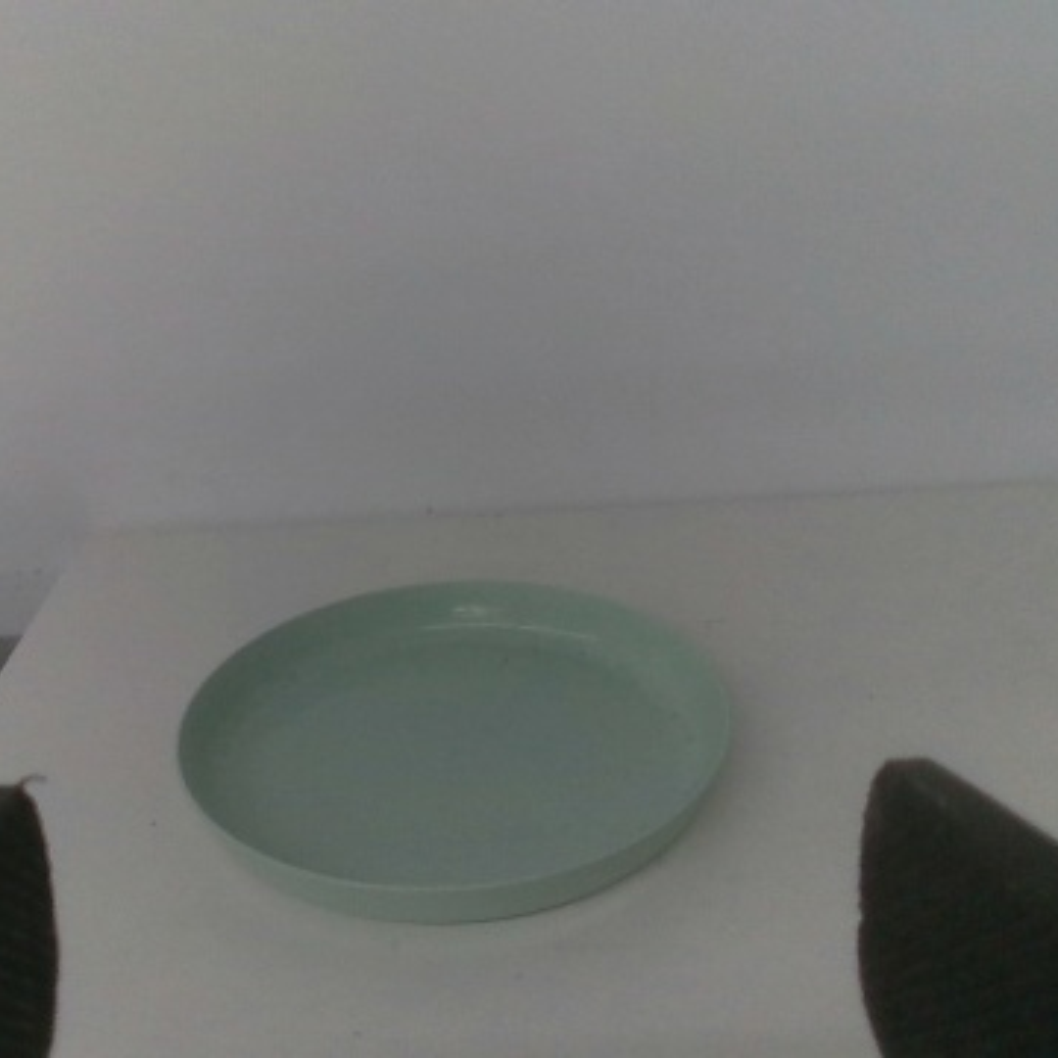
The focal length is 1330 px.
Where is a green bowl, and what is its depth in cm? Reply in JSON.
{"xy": [456, 739], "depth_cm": 46.2}
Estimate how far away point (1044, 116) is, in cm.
55.2
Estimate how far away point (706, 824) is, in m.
0.412
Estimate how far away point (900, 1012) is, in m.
0.110
